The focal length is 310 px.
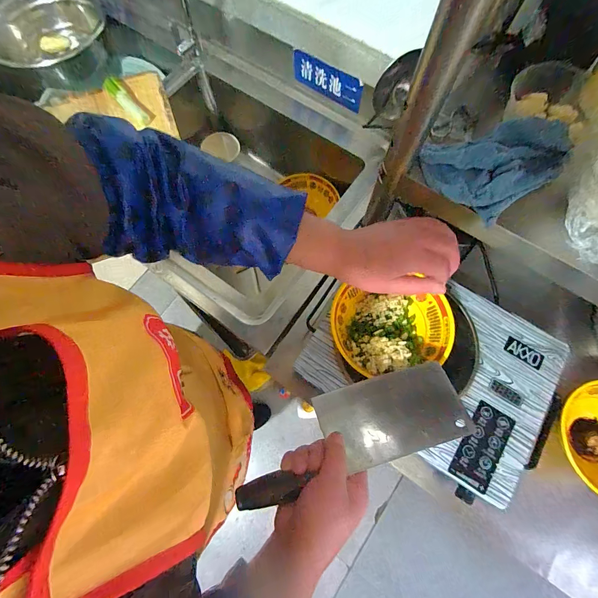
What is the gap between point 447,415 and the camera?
1.194 feet

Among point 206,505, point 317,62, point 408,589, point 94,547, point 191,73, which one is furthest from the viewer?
point 408,589

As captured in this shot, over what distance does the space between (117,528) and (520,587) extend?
1493 mm

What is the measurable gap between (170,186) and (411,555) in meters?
1.43

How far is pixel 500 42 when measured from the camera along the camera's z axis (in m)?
0.43

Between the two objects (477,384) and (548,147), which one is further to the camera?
(477,384)

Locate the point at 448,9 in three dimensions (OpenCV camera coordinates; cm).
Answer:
(11.2, -21.7, 23.4)

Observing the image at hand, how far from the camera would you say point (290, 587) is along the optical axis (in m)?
0.27

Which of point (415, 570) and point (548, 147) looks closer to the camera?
point (548, 147)

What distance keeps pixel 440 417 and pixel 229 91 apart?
2.891 ft

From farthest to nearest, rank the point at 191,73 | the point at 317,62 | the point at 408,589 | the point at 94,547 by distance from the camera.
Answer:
the point at 408,589 > the point at 191,73 > the point at 317,62 > the point at 94,547

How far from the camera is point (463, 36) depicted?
0.804 feet

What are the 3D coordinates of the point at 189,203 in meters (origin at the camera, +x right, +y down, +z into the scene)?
(-0.103, -0.090, 0.294)

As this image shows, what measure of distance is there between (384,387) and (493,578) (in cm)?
123.7

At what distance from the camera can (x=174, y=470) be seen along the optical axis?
196 millimetres

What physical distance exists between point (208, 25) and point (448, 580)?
6.002 feet

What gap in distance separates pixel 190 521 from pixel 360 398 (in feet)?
0.76

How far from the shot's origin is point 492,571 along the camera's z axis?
1081mm

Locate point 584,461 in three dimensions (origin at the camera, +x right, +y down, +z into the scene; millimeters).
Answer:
(467, 266, 510)

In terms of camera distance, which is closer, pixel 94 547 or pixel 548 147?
pixel 94 547

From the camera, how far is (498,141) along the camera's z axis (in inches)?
14.31

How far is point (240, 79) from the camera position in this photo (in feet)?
2.57

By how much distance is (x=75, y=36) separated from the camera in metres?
0.86
